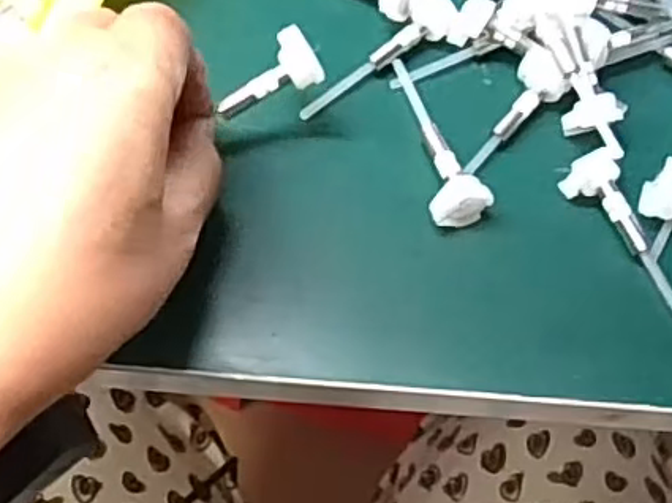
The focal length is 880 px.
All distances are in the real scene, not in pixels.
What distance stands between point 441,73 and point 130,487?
30.7cm

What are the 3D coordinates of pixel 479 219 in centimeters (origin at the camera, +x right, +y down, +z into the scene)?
(4.7, -1.0, 29.3)

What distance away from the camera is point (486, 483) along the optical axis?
0.519m

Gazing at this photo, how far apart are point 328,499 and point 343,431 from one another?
0.085 metres

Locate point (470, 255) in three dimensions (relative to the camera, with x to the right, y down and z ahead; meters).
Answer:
(0.044, 0.002, 0.289)

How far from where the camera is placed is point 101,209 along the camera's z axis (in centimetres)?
20.0

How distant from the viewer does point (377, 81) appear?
31.2 centimetres

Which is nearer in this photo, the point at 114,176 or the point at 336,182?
the point at 114,176

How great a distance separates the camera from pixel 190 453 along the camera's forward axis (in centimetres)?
54.0

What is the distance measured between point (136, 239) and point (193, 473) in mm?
351

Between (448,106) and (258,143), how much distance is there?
0.068 m

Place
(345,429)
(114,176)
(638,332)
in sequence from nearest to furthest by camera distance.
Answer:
(114,176) < (638,332) < (345,429)

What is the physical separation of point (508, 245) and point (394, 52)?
0.080 metres

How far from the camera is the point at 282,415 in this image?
96.8 cm

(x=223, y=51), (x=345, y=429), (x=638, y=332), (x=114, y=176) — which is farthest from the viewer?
(x=345, y=429)

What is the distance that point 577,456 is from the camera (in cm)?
51.4

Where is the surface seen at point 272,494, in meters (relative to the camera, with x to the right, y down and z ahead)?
(-0.065, 0.249, 0.893)

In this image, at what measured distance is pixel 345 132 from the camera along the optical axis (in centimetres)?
30.4

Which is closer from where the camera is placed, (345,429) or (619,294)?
(619,294)

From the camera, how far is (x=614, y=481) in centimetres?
50.6

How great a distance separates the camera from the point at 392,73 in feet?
1.030

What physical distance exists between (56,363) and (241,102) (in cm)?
11.8
